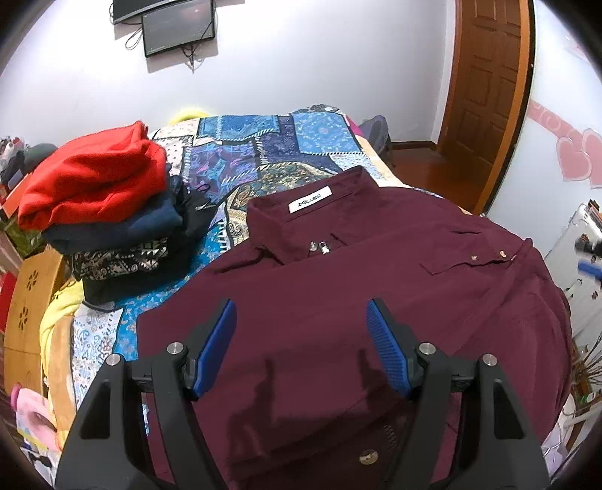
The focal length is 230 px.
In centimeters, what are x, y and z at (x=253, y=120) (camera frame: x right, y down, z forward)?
(-15.1, -38.2, 63.9)

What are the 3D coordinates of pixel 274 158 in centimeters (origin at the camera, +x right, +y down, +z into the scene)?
(-5.6, -17.4, 45.2)

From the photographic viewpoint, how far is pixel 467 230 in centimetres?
26.6

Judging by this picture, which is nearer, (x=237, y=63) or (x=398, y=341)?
(x=398, y=341)

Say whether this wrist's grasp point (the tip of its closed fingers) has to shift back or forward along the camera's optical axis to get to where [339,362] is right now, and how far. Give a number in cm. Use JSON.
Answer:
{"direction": "forward", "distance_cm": 4.8}

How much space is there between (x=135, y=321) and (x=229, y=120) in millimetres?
635

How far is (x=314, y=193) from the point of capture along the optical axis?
33.1 centimetres

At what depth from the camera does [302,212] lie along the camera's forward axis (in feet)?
1.08

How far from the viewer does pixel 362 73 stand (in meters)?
1.25

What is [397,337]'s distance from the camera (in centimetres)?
8.1

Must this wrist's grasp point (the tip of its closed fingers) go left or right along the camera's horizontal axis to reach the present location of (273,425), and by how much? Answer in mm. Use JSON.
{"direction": "left", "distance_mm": 21}

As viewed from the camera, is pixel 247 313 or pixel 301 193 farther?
pixel 301 193

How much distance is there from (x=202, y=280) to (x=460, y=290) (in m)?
0.30

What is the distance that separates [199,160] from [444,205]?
0.54 meters

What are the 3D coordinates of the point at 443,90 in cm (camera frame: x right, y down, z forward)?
(129.0, -139.2, 146.2)

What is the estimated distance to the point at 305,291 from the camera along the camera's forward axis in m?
0.26

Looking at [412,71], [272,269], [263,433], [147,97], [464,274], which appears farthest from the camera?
[412,71]

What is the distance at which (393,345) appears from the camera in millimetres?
77

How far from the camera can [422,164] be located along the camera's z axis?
1648 millimetres

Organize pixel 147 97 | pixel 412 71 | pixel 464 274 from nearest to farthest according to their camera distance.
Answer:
pixel 464 274 < pixel 147 97 < pixel 412 71

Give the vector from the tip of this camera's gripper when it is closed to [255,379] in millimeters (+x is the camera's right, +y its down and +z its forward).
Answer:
(-40, 83, 44)

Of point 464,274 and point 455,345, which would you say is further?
point 464,274

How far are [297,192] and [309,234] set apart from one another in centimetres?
7.3

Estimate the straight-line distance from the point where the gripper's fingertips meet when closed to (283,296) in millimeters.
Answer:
129

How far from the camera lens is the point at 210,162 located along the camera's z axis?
1.657 feet

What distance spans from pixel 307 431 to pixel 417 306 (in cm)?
14.0

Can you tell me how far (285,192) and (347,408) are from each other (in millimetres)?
293
